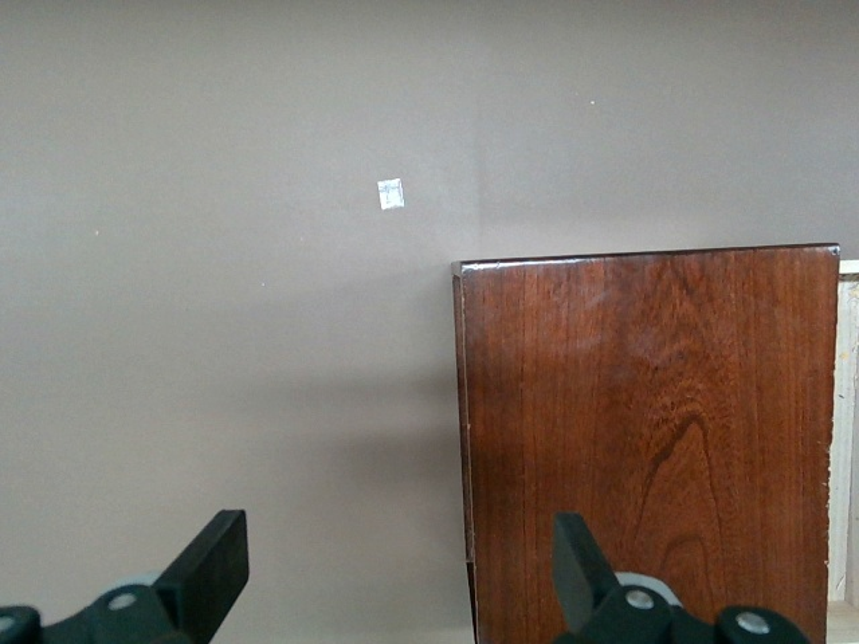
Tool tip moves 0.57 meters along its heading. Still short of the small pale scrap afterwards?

Nope

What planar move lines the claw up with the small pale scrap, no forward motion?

Left: 0.033 meters, up: 0.175 meters

